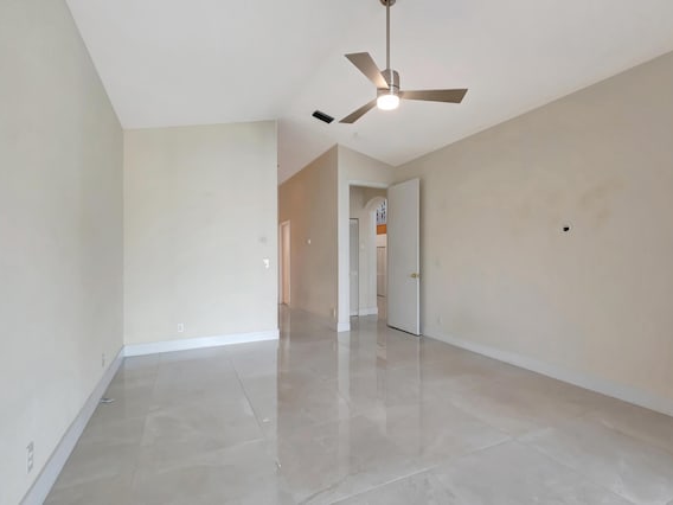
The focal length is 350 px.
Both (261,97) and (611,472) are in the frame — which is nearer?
(611,472)

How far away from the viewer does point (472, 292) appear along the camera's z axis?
4639 mm

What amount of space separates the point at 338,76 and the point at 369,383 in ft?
10.7

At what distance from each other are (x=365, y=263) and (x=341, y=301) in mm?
1820

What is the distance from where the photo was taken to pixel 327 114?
4800 mm

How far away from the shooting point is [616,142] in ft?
10.1

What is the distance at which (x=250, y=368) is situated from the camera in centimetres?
412

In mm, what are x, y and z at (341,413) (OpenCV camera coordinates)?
(48, 1338, 2932)

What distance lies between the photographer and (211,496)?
6.42ft

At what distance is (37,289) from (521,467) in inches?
119

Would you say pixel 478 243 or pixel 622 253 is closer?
pixel 622 253

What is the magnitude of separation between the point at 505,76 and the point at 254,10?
232 centimetres

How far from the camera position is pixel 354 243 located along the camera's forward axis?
296 inches

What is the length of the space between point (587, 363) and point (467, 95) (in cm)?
296

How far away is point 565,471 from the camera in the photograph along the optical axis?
2.10m

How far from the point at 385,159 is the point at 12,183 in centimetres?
508

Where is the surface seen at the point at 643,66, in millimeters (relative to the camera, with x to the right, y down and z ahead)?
(2582, -1556, 2863)

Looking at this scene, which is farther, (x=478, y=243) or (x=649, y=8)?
(x=478, y=243)

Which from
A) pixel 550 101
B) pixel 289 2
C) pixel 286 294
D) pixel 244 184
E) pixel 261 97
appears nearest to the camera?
pixel 289 2

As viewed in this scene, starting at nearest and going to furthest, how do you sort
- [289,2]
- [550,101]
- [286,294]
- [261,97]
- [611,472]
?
[611,472], [289,2], [550,101], [261,97], [286,294]

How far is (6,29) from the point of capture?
1.67 m

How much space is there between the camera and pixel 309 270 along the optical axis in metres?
7.27

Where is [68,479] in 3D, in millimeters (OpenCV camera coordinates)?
(-1580, 1338, 2130)
